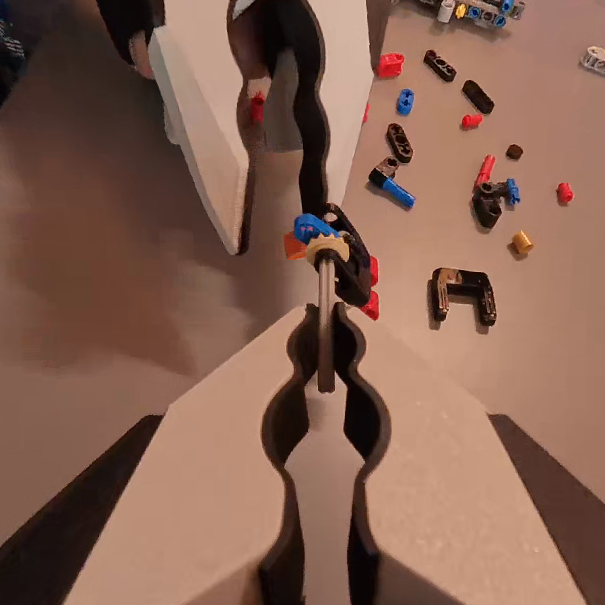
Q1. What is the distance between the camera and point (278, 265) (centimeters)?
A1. That's 22.6cm.

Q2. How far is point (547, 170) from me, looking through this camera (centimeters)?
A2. Roughly 28.1cm from the viewpoint.

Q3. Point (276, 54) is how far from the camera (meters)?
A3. Point (276, 54) sits about 0.224m away.

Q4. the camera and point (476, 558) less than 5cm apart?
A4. No.

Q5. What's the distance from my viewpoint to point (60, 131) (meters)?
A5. Its depth is about 0.254m.

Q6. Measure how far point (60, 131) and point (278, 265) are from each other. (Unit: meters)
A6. I'd say 0.116m.

